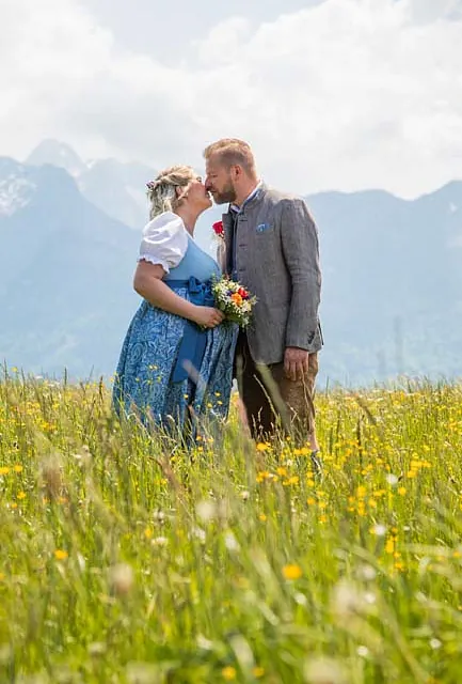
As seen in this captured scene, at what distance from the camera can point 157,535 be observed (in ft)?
10.8

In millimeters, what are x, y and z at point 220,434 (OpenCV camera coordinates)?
(-70, 608, 6047)

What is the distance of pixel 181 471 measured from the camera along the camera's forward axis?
5.30 metres

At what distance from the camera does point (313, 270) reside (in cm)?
637

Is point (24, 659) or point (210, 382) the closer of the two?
point (24, 659)

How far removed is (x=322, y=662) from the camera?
4.74 ft

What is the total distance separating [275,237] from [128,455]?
7.68 ft

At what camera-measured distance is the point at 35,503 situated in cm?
375

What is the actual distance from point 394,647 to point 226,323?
435 cm

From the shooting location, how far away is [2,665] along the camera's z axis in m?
2.28

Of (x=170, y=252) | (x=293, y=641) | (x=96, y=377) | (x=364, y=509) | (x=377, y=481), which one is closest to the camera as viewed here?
(x=293, y=641)

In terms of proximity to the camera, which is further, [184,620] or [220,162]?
[220,162]

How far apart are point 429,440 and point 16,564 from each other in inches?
143

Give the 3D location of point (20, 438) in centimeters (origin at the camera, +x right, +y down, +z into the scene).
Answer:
(-99, 45, 431)

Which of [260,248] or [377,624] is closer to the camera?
[377,624]

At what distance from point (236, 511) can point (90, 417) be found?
252 centimetres

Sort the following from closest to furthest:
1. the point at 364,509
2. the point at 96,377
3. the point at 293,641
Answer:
the point at 293,641
the point at 364,509
the point at 96,377

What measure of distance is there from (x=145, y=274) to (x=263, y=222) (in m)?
0.89

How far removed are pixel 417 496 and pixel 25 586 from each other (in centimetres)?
164

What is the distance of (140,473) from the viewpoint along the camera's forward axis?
15.4 ft

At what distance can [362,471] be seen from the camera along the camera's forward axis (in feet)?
13.8

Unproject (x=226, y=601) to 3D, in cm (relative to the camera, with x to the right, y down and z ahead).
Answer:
(-1, 71, 252)

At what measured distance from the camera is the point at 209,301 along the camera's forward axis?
6.28 metres
